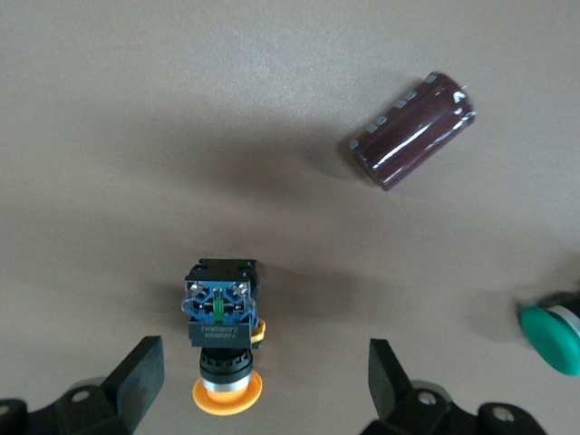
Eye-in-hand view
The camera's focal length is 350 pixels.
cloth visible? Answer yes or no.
No

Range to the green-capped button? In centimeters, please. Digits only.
18

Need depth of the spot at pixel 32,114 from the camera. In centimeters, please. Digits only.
18

